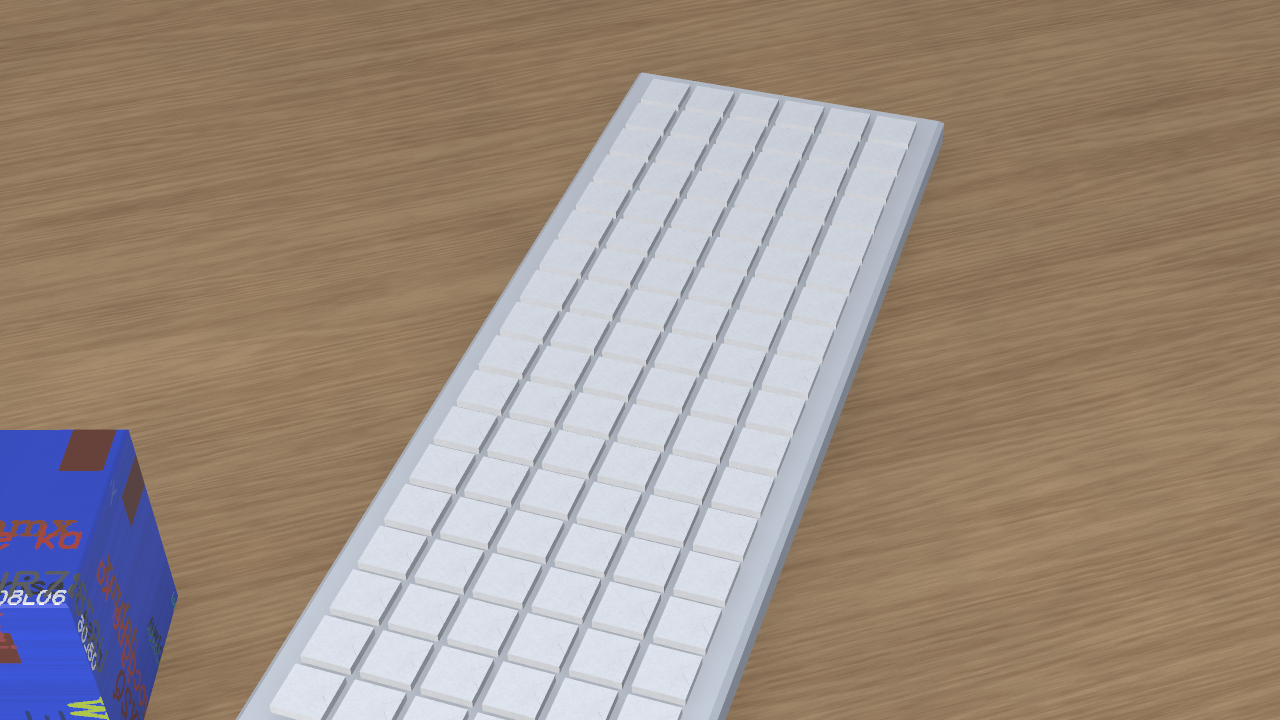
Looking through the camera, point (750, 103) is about 0.727 m away.
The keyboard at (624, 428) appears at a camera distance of 0.585 m.
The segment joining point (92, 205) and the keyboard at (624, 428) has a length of 0.264 m.
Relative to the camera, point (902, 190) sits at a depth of 0.685 m.
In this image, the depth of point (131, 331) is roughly 0.655 m.
